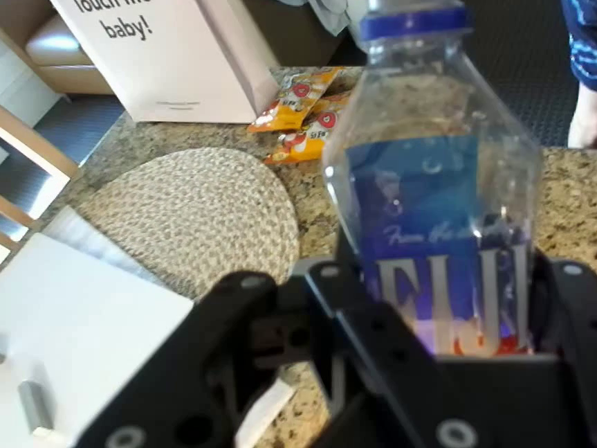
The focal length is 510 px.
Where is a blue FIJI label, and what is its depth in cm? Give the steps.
Pixel: (441, 255)
Endpoints: (361, 257), (513, 238)
Span in the image = √((513 - 361)² + (257 - 238)²) = 153 px
Actual span ≈ 4.0 cm
Depth = focal length × actual span / span in the image = 510 × 4.0 / 153 = 13.3 cm
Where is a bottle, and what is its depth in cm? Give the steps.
Pixel: (432, 156)
Endpoints: (327, 143), (541, 160)
Span in the image = √((541 - 327)² + (160 - 143)²) = 215 px
Actual span ≈ 5.6 cm
Depth = focal length × actual span / span in the image = 510 × 5.6 / 215 = 13.3 cm
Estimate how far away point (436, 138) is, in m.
0.127
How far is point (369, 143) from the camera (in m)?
0.130
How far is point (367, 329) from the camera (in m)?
0.096
